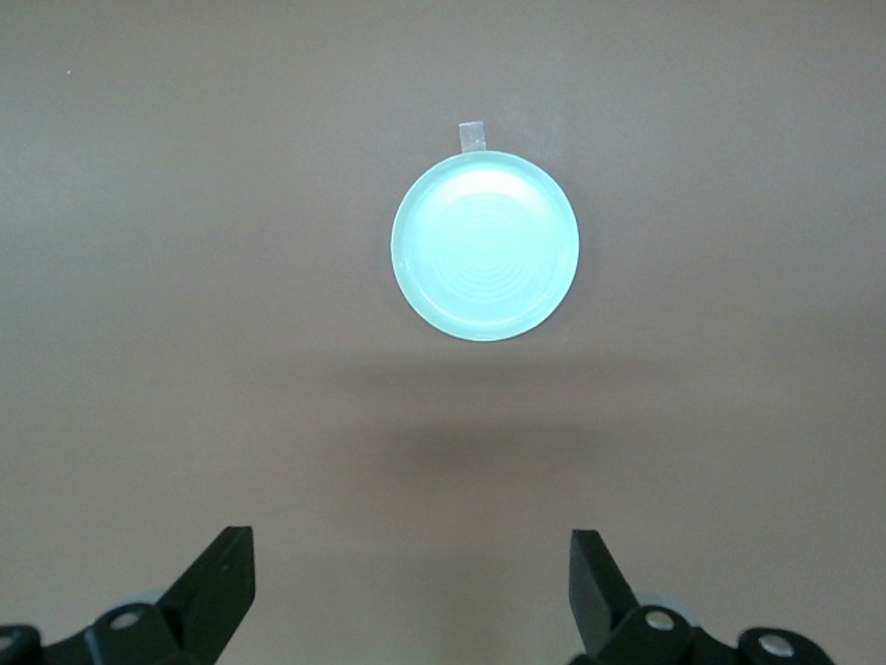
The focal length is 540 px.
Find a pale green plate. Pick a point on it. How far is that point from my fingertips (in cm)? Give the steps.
Where the fingertips would meet: pixel (413, 541), depth ≈ 16.4 cm
Pale green plate: pixel (486, 247), depth ≈ 53.7 cm
Ahead = object depth − fingertip depth = 53.7 − 16.4 = 37.3 cm
Right of the fingertips ≈ 5.0 cm
Down from the fingertips ≈ -15.3 cm
Total distance = √(ahead² + right² + down²) = √(37.3² + 5.0² + (-15.3)²) = 40.6 cm
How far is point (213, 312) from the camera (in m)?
0.578
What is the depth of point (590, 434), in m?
0.567
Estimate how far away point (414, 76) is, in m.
0.512
